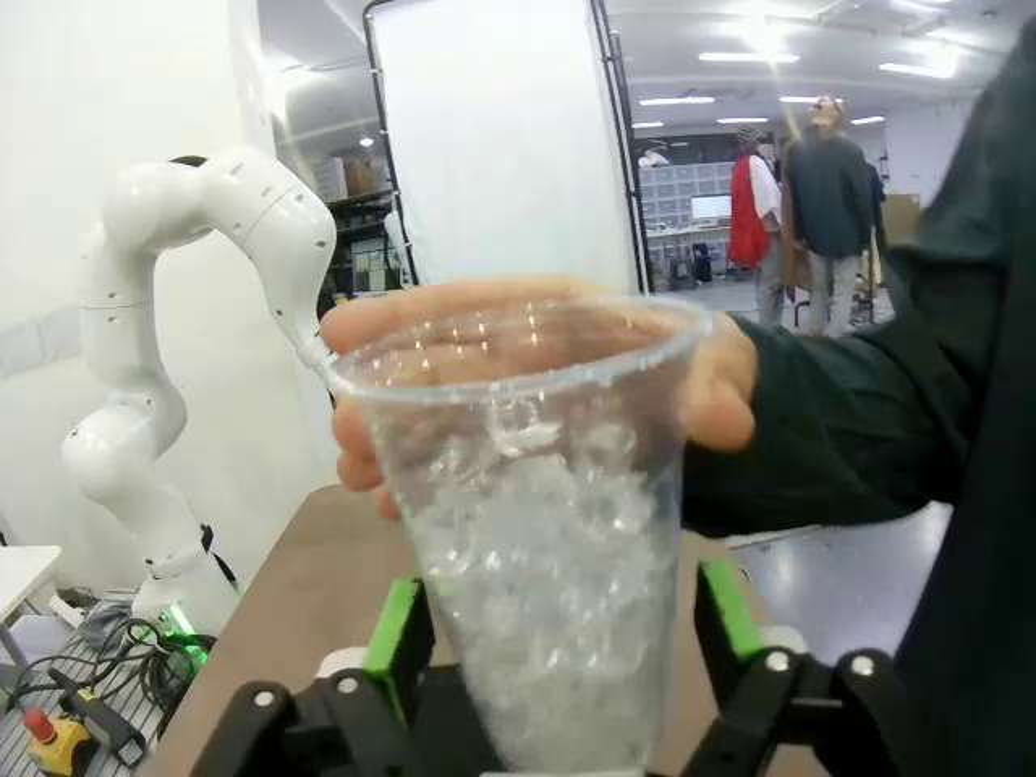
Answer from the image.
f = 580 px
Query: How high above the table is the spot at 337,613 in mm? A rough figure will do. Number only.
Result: 0
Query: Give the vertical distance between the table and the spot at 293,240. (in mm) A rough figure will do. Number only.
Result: 396
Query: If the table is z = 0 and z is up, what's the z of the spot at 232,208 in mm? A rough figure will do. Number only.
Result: 450
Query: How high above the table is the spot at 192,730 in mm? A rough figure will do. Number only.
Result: 0
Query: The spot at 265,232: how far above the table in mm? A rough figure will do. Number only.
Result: 413
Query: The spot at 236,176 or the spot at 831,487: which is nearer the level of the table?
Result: spot at 831,487
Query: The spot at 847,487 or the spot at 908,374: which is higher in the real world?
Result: spot at 908,374
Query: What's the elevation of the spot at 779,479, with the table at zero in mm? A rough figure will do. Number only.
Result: 230
